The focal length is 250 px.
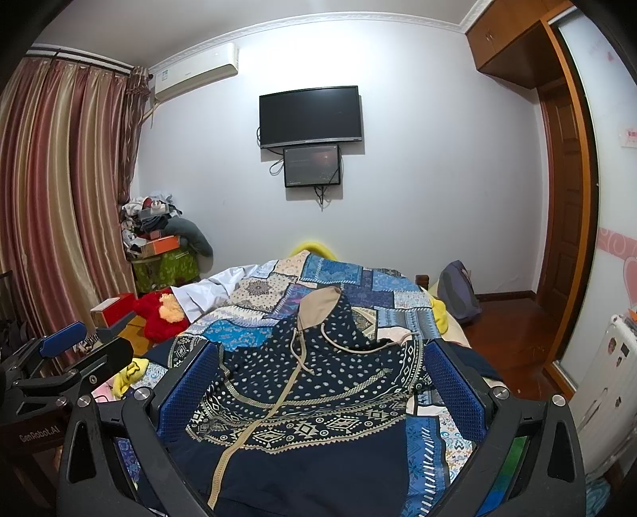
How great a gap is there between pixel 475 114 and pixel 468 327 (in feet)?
5.498

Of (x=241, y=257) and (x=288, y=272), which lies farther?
(x=241, y=257)

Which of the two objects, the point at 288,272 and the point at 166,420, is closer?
the point at 166,420

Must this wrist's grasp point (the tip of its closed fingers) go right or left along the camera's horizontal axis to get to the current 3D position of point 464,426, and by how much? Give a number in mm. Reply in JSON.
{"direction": "right", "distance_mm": 52}

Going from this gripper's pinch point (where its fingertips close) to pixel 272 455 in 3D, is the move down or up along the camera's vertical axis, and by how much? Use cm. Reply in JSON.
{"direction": "down", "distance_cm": 20.5}

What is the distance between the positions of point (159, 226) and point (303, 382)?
1683 millimetres

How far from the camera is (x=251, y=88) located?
4.980ft

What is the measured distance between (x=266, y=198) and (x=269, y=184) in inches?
4.24

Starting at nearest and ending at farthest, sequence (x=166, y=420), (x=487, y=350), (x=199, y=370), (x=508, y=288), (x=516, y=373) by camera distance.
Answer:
(x=166, y=420)
(x=199, y=370)
(x=516, y=373)
(x=487, y=350)
(x=508, y=288)

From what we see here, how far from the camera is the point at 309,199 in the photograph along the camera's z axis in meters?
1.763

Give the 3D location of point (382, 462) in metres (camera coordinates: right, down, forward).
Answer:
(0.074, 0.234, 0.218)

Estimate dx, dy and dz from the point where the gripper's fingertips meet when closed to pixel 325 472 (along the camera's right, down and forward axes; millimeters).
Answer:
(4, 198, 79)

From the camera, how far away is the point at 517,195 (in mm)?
1521

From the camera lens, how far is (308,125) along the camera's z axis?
1533 millimetres

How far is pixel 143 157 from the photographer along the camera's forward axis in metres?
1.756

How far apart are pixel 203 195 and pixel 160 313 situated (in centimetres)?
140.6

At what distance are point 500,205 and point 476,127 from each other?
67.3 cm

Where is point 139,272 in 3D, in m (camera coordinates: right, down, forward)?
(-1.463, 0.035, 1.573)

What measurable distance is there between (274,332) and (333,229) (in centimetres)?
124.7

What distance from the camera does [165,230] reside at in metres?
1.554

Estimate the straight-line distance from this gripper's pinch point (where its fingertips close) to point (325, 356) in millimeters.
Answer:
468

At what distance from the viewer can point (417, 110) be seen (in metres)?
1.454

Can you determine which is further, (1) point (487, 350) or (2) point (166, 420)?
(1) point (487, 350)

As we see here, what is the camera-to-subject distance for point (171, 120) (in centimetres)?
163.6

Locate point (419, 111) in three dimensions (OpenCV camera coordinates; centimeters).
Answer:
(74.2, -118.2, 145.2)

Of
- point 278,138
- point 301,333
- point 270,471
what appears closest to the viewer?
point 270,471

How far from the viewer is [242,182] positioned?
1.767 meters
